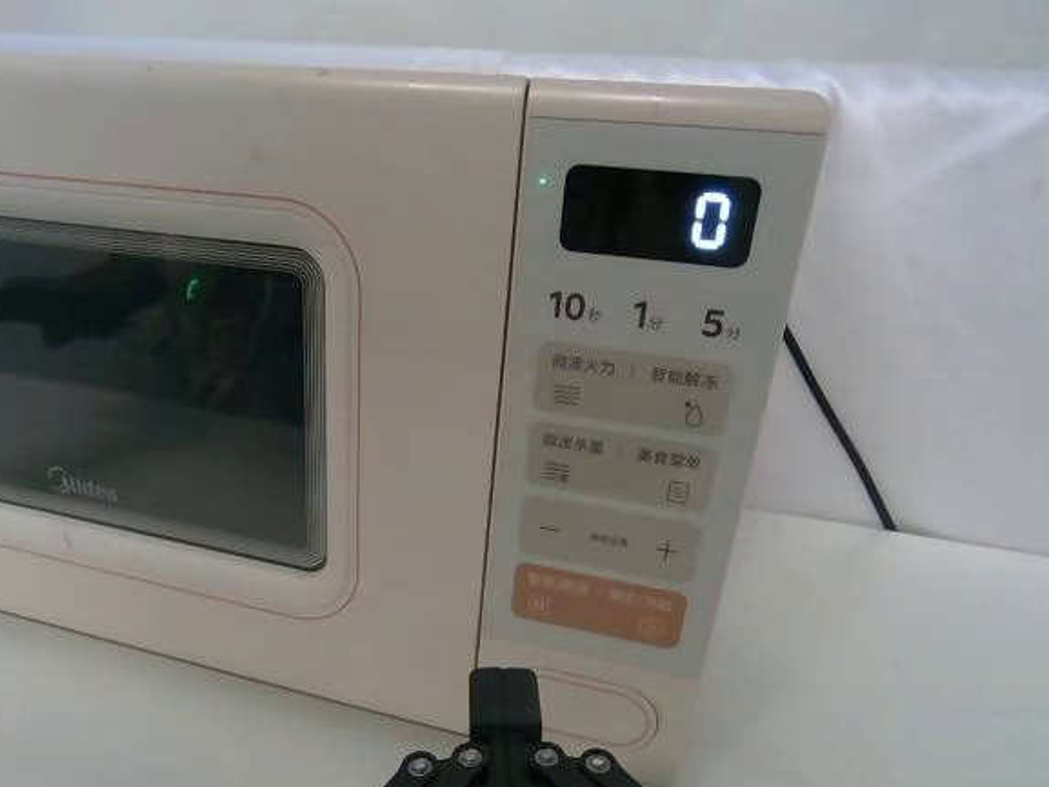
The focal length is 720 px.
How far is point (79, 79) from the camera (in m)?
0.233
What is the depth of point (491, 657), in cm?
26.9
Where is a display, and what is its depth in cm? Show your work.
Position in the image: (662, 219)
Edge pixels: (562, 206), (756, 224)
Size in the image = sqrt((756 - 562)^2 + (224 - 206)^2) = 195 px
True size: about 5.3 cm
Depth = focal length * true size / size in the image = 720 * 5.3 / 195 = 19.6 cm
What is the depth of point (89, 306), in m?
0.270
